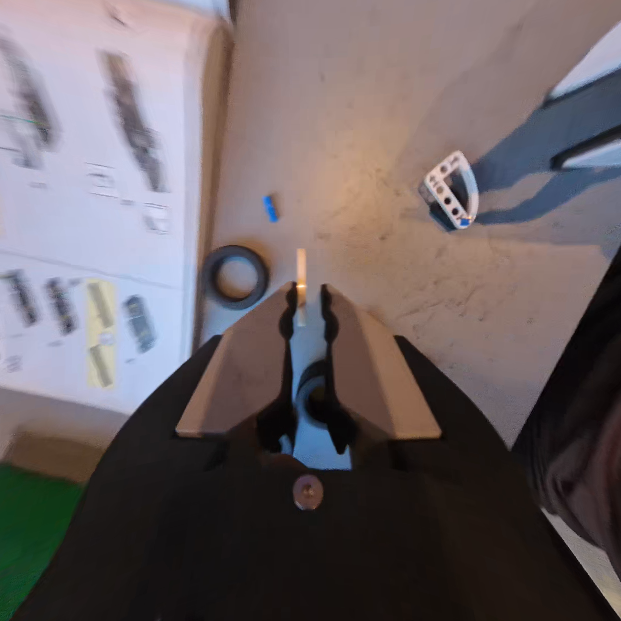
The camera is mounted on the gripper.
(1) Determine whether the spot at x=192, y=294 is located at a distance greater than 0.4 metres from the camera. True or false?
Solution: false
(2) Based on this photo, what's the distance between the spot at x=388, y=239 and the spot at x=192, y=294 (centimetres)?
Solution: 13.5
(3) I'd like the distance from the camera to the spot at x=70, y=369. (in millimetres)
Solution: 196
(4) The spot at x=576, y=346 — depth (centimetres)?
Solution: 25.7
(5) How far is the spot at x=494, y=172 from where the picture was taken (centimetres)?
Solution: 16.2
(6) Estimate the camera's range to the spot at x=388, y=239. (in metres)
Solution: 0.174
